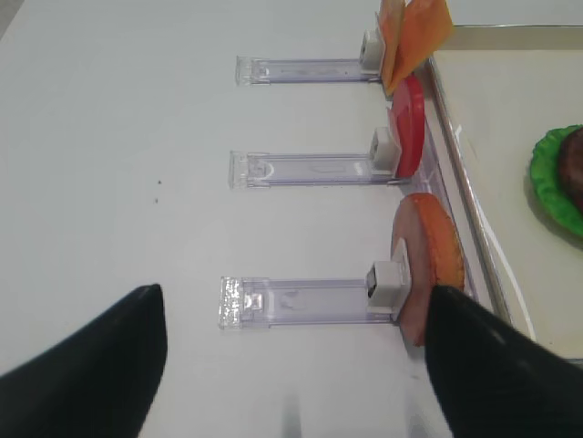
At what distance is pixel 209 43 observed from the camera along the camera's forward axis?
0.519 metres

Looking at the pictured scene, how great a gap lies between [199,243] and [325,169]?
0.132 meters

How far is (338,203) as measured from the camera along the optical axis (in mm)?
386

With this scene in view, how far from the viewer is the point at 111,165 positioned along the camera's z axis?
0.409 m

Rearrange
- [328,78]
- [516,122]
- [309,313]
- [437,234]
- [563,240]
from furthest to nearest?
1. [328,78]
2. [516,122]
3. [563,240]
4. [309,313]
5. [437,234]

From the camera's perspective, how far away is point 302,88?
0.473 m

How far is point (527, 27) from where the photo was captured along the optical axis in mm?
499

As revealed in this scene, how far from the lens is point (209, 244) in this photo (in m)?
0.360

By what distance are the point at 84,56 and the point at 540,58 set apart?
0.509 meters

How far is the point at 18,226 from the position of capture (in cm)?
37.0

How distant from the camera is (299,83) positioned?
1.569 feet

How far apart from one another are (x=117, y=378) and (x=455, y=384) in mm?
75

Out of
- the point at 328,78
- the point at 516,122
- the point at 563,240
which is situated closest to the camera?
the point at 563,240

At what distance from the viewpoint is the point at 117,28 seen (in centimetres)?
53.7

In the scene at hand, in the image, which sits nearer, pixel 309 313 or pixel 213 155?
pixel 309 313

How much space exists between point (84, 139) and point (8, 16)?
9.94 inches

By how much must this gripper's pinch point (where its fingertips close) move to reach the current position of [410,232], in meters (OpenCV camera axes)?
(0.074, -0.006, 0.164)

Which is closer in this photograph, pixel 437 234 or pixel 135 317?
pixel 135 317

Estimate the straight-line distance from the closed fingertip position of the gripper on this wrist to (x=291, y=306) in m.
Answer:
0.215

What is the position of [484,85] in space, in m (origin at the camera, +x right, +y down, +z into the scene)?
(0.203, -0.120, 0.476)

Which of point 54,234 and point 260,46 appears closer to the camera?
point 54,234

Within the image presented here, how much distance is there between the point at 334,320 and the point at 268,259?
7.0cm

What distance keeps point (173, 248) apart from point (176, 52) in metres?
0.258

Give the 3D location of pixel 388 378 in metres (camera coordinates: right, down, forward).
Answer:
(0.064, 0.120, 0.301)

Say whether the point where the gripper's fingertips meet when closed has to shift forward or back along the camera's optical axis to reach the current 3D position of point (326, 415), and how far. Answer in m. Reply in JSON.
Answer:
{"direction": "forward", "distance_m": 0.166}

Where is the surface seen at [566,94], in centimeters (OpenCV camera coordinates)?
(28.2, -10.7, 46.4)

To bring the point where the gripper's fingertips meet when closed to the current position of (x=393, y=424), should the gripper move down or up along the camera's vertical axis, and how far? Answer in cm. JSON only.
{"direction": "down", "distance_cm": 11.5}
